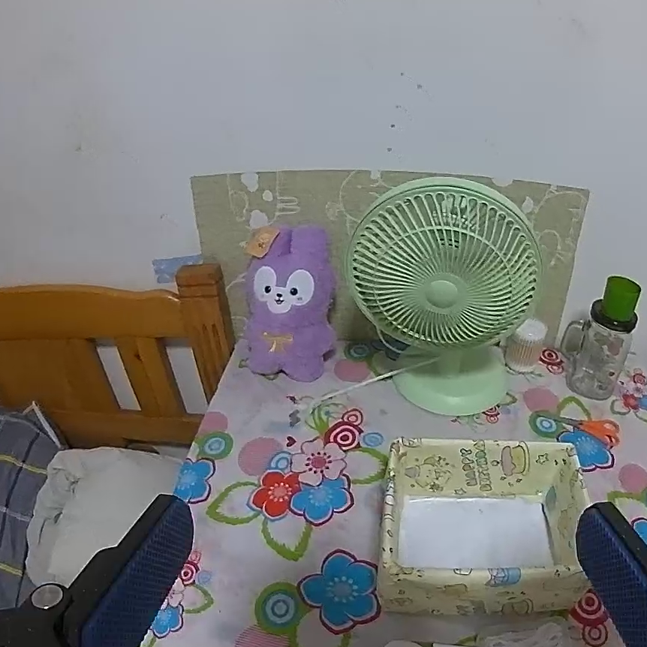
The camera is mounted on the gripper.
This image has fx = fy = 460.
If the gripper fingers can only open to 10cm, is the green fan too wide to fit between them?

yep

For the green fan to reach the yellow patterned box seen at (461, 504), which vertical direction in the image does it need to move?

down

